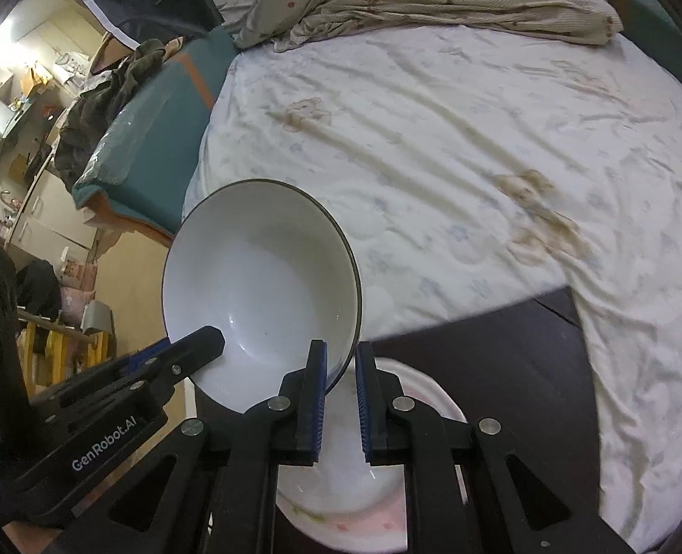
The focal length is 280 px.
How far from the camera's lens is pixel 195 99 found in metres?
0.519

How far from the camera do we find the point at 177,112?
45.0 centimetres

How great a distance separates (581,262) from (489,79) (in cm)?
33.4

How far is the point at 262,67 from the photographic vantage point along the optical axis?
63.8cm

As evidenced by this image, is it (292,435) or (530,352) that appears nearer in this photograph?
(292,435)

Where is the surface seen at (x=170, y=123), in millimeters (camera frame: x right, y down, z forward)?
(-339, -307, 430)

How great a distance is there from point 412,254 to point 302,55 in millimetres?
673

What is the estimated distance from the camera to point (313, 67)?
53.7cm

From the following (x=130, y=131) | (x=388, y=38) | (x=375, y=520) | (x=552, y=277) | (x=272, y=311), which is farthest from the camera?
(x=388, y=38)

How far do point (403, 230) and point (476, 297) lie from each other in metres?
0.114

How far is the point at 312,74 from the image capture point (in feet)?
1.709

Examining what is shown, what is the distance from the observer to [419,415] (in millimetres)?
69

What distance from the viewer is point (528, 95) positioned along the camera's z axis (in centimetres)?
30.4

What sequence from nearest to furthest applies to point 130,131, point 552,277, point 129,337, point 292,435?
point 292,435, point 552,277, point 130,131, point 129,337

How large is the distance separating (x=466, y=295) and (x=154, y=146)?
53.6 cm

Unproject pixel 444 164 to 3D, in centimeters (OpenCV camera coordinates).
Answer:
(13.2, -14.4, 32.6)

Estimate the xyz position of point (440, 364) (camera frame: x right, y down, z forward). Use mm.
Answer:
(97, 85, 255)

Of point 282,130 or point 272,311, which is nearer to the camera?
point 272,311

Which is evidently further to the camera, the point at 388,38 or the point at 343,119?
the point at 388,38

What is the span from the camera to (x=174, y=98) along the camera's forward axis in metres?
0.435

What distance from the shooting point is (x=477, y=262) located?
27.9cm

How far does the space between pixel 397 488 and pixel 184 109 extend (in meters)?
0.740

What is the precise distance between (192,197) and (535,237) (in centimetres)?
53.4
